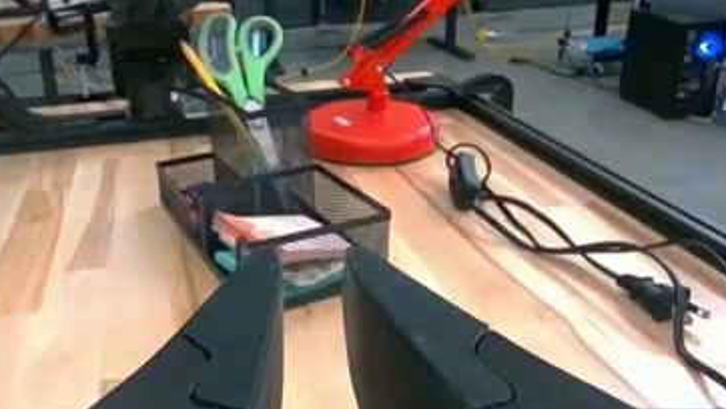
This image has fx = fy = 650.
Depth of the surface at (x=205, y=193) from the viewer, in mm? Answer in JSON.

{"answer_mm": 474}

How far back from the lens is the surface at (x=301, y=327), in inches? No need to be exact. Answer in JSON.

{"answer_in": 16}

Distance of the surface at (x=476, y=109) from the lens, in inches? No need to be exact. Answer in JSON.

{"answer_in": 31}

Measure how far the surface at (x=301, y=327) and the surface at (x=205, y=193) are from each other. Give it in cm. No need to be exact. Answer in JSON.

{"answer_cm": 14}

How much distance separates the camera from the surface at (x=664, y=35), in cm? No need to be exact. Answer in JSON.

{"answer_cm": 315}

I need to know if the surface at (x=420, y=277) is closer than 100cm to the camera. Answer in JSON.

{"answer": true}

